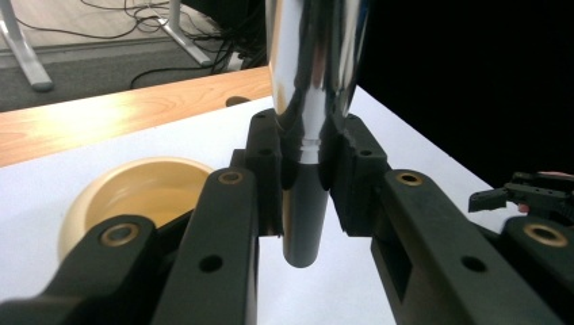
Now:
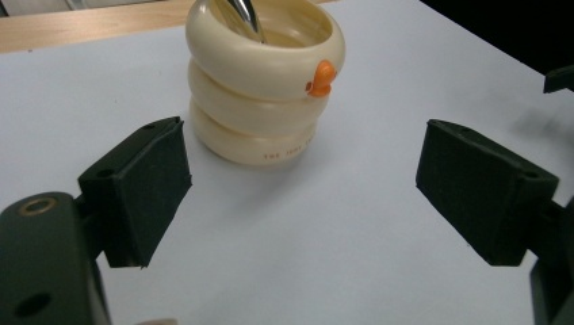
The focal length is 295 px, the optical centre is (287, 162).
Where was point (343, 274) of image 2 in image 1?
out of view
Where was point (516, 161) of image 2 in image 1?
on the gripper
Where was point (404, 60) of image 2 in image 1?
hidden
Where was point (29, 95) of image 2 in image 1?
out of view
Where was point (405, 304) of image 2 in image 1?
out of view
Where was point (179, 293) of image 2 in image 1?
out of view
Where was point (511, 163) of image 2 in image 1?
on the gripper
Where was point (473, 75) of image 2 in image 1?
hidden
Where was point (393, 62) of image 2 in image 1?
hidden
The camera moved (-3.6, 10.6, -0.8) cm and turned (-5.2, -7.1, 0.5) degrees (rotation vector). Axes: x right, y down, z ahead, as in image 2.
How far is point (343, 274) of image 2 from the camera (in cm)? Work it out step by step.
In image 1: out of view, so can't triangulate
Depth by eye ~ 19.1 cm
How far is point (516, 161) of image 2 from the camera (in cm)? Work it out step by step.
In image 1: it moves with the camera, so can't triangulate
Depth by eye ~ 7.0 cm
